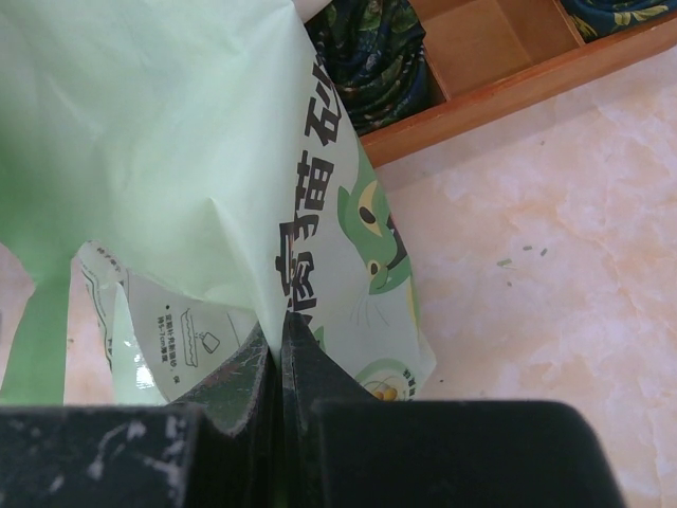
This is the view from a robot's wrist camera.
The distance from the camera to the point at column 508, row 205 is 0.313 m.
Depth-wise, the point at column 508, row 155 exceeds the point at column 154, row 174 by 0.179 m.
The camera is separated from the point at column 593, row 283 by 0.302 m.
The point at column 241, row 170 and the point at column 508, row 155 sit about 0.250 m from each other.
